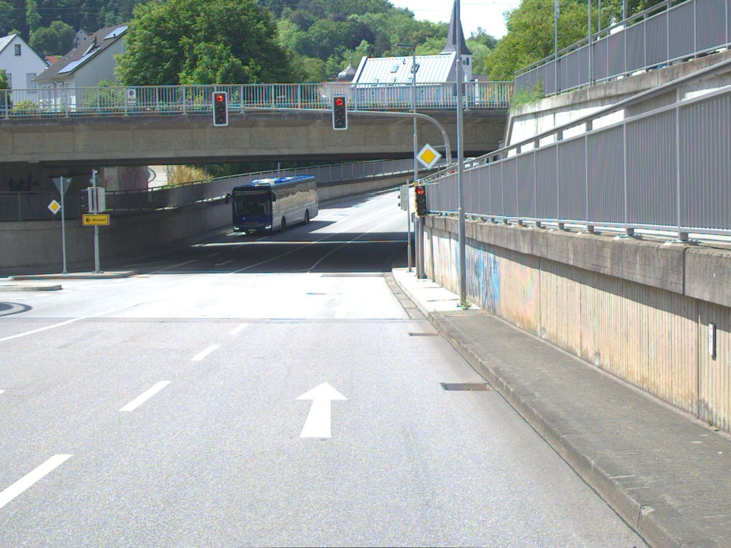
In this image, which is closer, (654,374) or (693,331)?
(693,331)

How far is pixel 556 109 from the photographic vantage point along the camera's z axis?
50193mm

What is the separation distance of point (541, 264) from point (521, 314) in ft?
10.8

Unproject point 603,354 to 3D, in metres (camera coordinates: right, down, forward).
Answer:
(2.58, 0.87, 16.98)

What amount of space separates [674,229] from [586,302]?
5.07 meters

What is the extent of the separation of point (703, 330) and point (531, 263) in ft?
40.8

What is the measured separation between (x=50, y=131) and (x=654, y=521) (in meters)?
60.5

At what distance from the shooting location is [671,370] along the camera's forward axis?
13.0 meters

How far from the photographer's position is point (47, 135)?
66.2 m

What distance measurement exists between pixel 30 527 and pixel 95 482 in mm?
1576

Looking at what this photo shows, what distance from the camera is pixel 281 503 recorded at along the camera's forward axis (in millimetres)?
9031

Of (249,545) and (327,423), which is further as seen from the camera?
(327,423)

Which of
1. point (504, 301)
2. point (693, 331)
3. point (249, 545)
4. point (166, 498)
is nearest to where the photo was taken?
point (249, 545)

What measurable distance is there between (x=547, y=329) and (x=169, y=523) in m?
14.2

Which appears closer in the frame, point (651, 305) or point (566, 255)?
point (651, 305)

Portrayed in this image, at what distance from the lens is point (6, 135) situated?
65863 mm

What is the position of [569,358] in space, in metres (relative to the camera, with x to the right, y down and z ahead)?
(2.31, 0.95, 17.77)

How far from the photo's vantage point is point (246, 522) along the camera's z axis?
8.42m

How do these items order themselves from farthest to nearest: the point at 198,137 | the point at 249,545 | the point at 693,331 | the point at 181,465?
the point at 198,137, the point at 693,331, the point at 181,465, the point at 249,545

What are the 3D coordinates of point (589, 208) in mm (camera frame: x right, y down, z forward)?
(2623, -756, 18319)

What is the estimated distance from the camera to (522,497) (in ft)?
30.2

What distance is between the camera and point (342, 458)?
1099cm

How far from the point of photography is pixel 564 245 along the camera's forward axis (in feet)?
62.6
